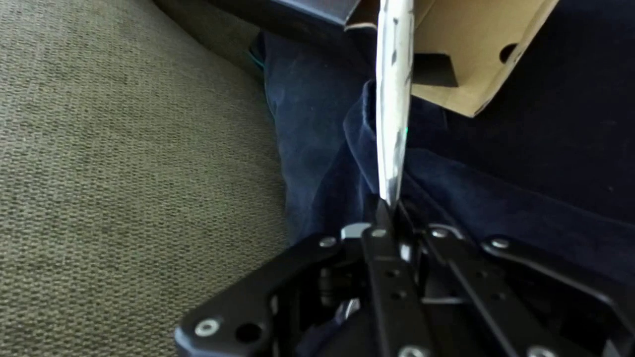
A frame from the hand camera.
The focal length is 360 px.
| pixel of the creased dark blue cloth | (317, 124) |
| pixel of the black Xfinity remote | not found |
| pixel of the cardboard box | (491, 29) |
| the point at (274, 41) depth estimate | 336mm |
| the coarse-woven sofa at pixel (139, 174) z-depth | 234mm |
